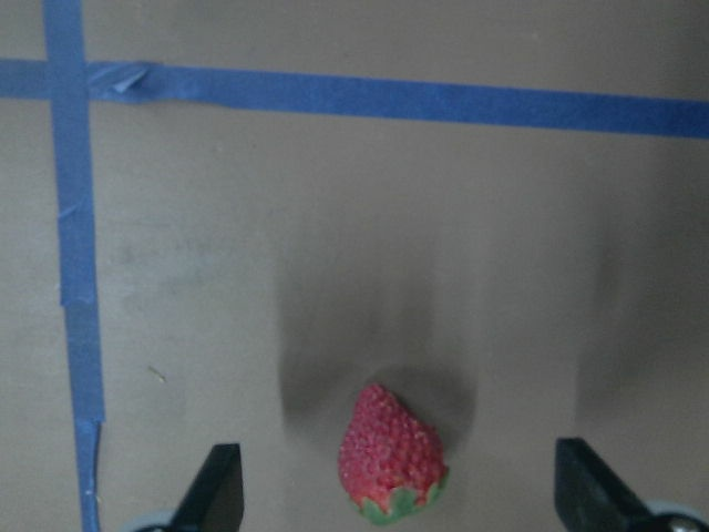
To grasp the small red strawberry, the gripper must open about three centimetres.
